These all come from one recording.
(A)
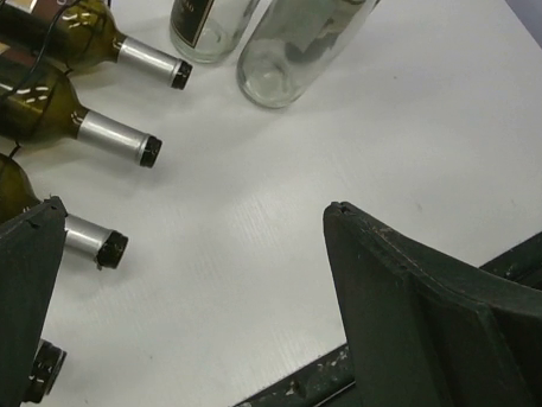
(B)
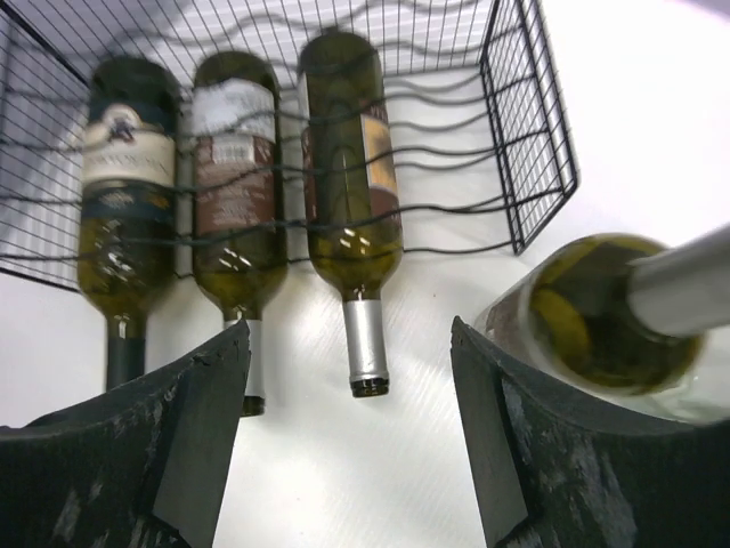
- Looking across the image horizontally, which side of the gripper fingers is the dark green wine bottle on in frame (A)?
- left
